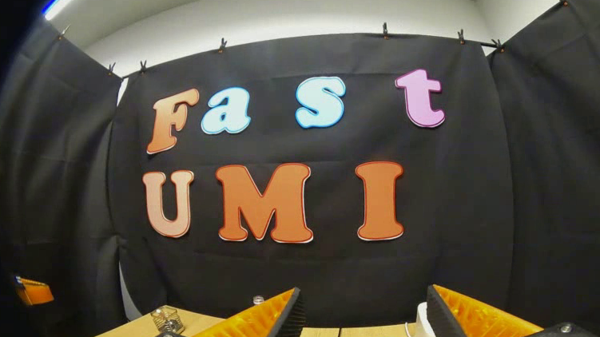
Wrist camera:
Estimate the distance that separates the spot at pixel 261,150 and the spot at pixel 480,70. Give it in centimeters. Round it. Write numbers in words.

One hundred one centimetres

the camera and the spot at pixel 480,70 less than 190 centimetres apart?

Yep

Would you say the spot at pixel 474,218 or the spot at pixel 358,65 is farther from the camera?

The spot at pixel 358,65

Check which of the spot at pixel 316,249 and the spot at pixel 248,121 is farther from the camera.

The spot at pixel 248,121

